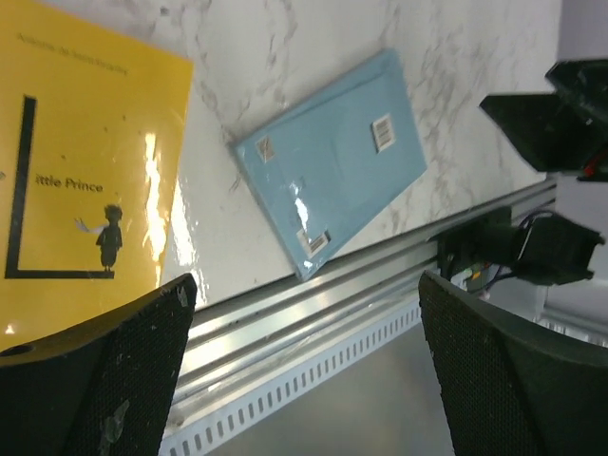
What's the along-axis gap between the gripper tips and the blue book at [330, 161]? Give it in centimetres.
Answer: 20.4
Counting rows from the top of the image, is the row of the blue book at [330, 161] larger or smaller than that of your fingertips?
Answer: smaller
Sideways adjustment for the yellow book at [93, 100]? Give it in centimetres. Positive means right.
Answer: -13.4
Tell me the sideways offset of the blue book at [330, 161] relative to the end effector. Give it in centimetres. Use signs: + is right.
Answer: 2.2
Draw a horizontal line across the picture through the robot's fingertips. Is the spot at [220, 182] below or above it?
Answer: above
